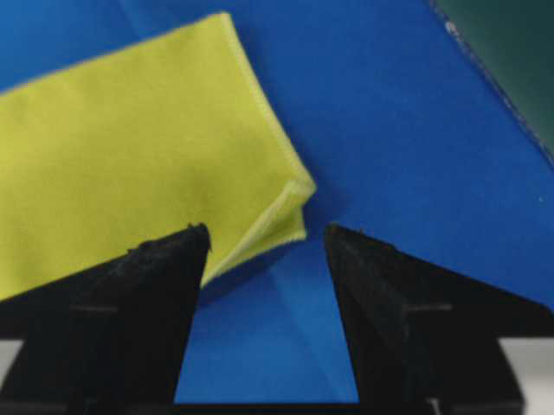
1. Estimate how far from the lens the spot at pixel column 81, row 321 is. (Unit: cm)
8.2 centimeters
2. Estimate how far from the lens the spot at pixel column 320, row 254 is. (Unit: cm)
29.0 centimeters
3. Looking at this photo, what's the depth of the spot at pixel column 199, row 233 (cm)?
13.8 centimeters
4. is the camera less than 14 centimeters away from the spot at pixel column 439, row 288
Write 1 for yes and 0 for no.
1
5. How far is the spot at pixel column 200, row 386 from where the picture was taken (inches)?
10.5 inches
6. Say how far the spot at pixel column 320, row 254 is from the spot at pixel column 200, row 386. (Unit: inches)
3.5 inches
